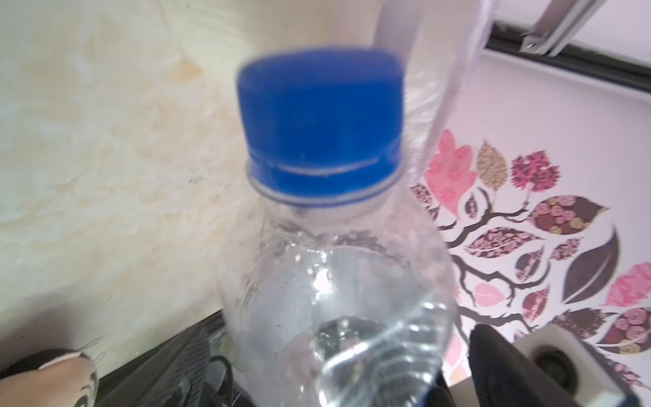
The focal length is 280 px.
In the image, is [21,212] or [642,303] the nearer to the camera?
[21,212]

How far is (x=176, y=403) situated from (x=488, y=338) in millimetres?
97

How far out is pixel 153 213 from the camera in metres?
0.39

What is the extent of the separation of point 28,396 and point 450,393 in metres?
0.37

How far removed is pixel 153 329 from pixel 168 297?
0.06 metres

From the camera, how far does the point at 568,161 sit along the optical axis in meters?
0.53

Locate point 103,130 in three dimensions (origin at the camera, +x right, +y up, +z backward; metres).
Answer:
(-0.228, 0.071, -0.292)

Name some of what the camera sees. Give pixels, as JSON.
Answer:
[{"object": "blue cap", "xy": [320, 119]}]

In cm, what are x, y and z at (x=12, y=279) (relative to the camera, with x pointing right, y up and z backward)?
(-29.6, -6.6, -28.2)

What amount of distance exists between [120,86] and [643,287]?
2.814 feet

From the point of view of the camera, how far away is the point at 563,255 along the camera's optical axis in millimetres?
538

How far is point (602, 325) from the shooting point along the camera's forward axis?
52.2 centimetres

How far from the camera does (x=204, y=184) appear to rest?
45.0 centimetres

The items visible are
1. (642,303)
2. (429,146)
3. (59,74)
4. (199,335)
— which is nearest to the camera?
(199,335)

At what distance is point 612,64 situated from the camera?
477mm

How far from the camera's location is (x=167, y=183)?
1.275ft

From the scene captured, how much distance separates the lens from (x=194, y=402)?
0.10 m

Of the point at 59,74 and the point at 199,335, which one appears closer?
the point at 199,335
